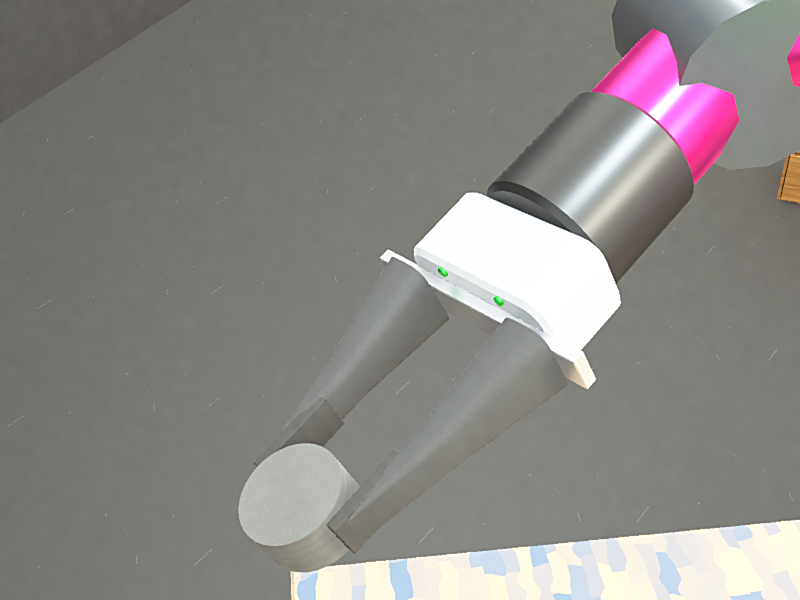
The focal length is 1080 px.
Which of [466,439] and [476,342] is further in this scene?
[476,342]

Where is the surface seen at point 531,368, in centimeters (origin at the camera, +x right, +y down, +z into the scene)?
(5.0, 2.6, 41.4)

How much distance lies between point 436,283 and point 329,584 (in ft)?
0.704

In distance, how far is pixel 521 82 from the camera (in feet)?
9.964

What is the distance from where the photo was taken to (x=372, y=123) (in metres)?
2.865

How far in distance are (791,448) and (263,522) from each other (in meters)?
1.651

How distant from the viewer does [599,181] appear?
438 mm

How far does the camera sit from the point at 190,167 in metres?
2.704

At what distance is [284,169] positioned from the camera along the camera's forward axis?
2.685 metres

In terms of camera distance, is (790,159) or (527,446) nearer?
(527,446)

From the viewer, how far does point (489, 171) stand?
104.51 inches

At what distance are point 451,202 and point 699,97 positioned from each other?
2094 mm

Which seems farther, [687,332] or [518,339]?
[687,332]

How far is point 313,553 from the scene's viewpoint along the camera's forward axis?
41.3 centimetres

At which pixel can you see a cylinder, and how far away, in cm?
[296, 506], 41.5 cm

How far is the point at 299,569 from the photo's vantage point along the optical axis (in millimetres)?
421

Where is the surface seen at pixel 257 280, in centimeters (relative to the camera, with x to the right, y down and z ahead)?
(-30.6, -4.2, 231.6)

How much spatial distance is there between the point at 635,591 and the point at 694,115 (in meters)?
0.268
